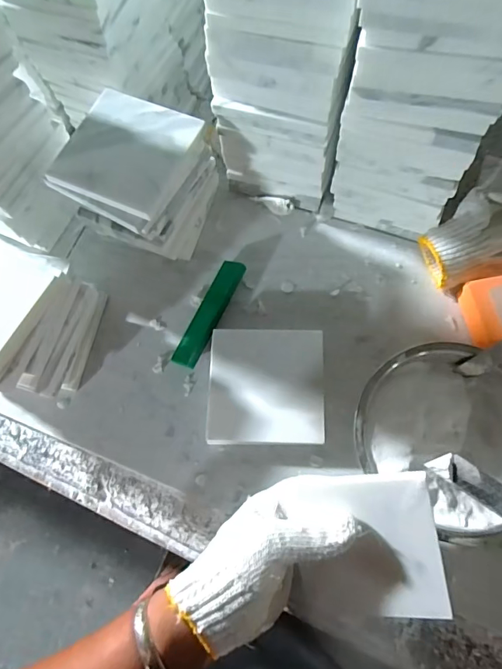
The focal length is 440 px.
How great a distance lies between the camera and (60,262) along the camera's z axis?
368 mm

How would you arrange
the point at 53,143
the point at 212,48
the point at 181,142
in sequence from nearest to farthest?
the point at 212,48
the point at 181,142
the point at 53,143

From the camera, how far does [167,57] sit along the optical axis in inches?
17.95

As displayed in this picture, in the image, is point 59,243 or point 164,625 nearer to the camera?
point 164,625

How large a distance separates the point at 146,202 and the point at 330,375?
0.719 feet

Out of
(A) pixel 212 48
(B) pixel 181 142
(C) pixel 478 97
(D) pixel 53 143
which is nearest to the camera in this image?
(C) pixel 478 97

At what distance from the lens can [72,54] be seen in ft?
1.310

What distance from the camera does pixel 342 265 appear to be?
1.448 feet

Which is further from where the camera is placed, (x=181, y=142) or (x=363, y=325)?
(x=363, y=325)

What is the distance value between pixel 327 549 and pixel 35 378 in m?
0.257

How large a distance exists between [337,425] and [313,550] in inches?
4.65

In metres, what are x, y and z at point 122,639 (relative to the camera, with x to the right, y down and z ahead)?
(-0.085, 0.201, 0.291)

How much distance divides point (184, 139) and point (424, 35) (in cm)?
19.0

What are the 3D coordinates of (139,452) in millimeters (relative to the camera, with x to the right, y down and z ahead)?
(-101, 107, 401)

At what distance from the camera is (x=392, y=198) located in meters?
0.400

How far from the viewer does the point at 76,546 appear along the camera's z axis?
1.115 m

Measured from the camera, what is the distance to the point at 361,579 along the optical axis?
1.174 ft

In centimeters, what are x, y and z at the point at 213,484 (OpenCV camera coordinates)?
(-3.2, 12.9, 38.0)

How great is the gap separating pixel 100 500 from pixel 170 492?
0.067 meters

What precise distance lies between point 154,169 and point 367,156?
174 mm

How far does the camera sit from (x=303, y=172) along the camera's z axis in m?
0.414

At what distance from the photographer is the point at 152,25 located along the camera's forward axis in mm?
423

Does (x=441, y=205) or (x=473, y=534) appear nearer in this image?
(x=473, y=534)
